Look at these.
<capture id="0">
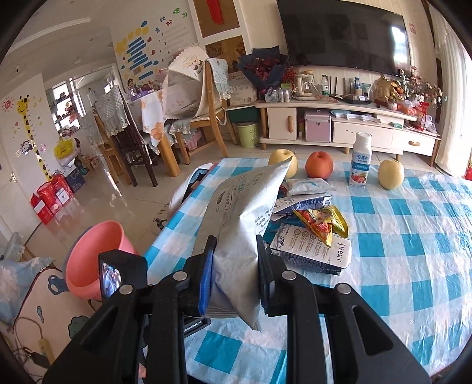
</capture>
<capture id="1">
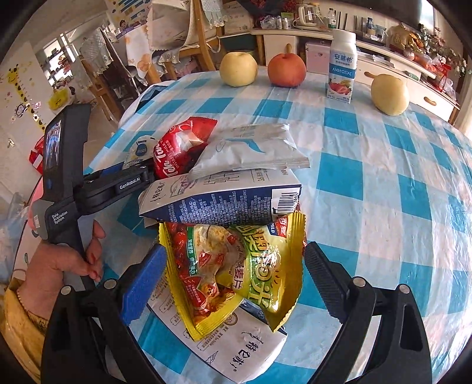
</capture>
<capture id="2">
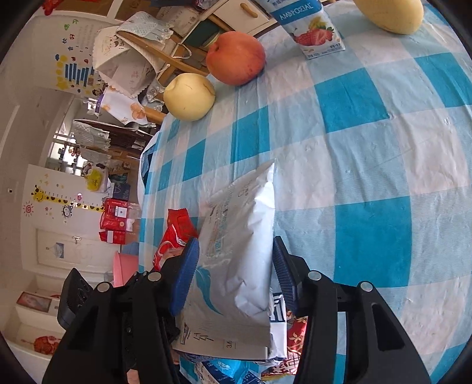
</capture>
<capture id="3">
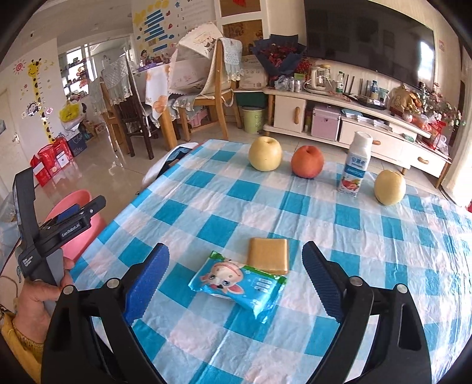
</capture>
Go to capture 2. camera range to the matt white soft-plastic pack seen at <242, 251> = 4.2 inches
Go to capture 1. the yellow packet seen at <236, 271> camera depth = 4.1 inches
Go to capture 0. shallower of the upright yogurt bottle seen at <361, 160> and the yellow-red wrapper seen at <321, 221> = the yellow-red wrapper
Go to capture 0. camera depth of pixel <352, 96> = 43.4 inches
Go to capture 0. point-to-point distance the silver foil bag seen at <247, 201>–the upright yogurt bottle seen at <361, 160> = 14.8 inches
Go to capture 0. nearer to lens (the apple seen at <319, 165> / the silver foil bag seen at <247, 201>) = the silver foil bag
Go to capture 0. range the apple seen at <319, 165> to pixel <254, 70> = 49.8 inches
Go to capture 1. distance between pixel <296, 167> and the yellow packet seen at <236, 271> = 3.3 inches
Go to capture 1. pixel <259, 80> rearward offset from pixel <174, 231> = 8.5 inches
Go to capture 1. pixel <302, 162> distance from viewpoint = 5.0 inches
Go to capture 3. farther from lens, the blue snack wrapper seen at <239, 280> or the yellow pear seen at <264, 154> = the yellow pear
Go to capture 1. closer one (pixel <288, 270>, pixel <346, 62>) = pixel <288, 270>
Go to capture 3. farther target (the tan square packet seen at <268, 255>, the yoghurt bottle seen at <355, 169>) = the yoghurt bottle
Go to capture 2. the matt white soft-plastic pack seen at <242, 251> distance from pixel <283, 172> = 3.0 inches
